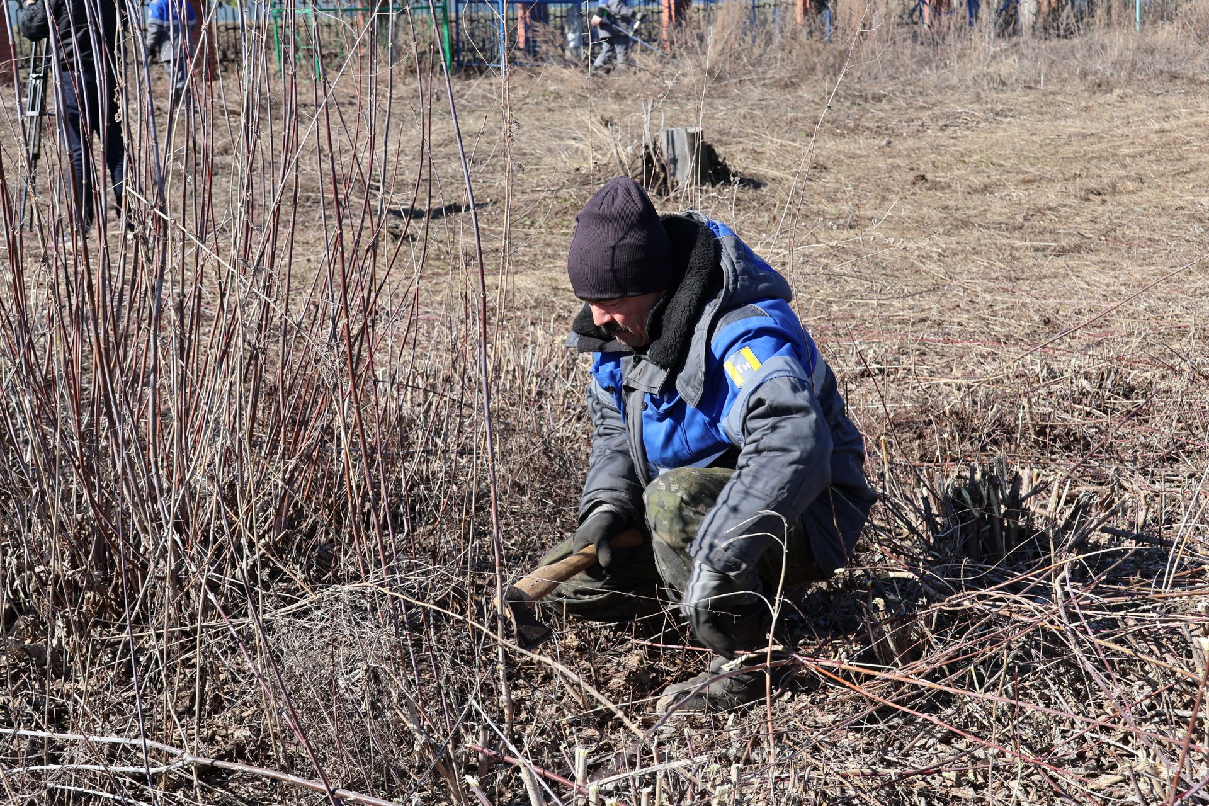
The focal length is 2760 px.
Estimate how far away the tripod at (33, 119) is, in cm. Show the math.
Edges: (36, 40), (25, 217)
Physical size ≈ 30.7 cm
Size in the image = √((36 − 25)² + (217 − 40)²) = 177 px
Depth = focal length × physical size / size in the image = 2760 × 30.7 / 177 = 478.7 cm
